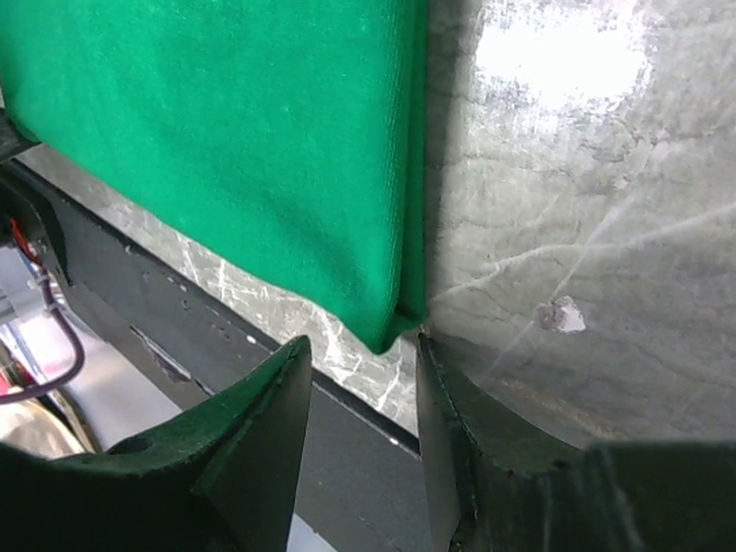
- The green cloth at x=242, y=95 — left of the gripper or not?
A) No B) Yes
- B
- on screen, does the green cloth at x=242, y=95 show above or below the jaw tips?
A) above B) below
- A
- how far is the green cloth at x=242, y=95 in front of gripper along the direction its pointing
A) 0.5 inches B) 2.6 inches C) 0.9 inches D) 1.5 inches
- D
